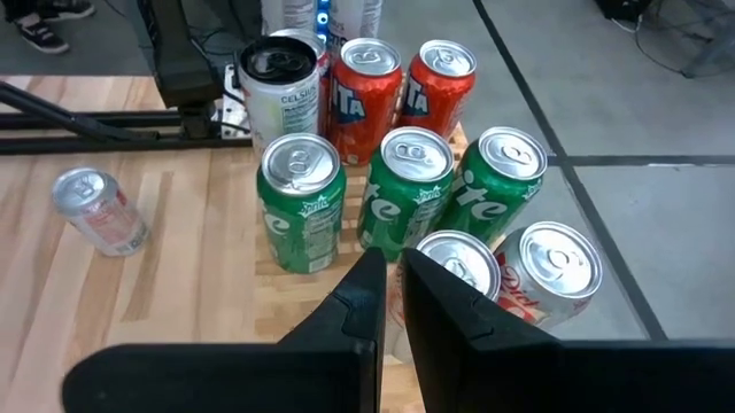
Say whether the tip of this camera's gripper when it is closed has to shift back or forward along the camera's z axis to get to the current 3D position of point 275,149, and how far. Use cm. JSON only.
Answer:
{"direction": "forward", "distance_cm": 15.1}

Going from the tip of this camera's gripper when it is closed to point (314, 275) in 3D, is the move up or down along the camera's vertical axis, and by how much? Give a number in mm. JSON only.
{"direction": "down", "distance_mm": 47}

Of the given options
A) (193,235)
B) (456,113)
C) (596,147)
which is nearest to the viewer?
(456,113)

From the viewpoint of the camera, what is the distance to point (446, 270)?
89 millimetres

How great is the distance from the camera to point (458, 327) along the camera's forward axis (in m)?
0.063

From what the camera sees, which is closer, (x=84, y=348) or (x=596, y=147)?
(x=84, y=348)

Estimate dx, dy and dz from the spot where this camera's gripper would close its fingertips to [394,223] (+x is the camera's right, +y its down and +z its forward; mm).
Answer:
(12, -3, 180)

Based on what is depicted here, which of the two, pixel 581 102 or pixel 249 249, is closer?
pixel 249 249

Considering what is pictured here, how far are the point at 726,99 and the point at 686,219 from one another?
1.264 meters

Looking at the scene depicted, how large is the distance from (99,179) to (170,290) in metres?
0.161

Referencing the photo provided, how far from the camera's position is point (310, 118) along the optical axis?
0.296 meters

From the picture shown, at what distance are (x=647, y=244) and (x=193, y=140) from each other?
1888 millimetres

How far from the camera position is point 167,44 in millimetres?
482

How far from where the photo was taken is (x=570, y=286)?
0.226 metres

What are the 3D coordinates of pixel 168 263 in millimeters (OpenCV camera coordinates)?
(-266, 81, 502)

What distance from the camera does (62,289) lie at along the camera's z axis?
1.530 feet

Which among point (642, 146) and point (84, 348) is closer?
point (84, 348)

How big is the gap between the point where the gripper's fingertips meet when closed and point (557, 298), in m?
0.162

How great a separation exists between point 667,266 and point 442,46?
5.912ft

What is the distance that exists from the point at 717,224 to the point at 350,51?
2236 millimetres

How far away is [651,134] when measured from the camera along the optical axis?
2111mm

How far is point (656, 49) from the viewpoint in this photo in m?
2.643

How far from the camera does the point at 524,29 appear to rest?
261.6 centimetres

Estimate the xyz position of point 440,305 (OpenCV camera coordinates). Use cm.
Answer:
(1.4, 1.9, 7.0)

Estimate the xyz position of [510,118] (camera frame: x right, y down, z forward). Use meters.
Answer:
(0.793, -0.462, 2.035)

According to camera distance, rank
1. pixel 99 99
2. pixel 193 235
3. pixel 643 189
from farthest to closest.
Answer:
pixel 643 189 → pixel 99 99 → pixel 193 235

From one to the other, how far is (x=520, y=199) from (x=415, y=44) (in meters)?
2.302
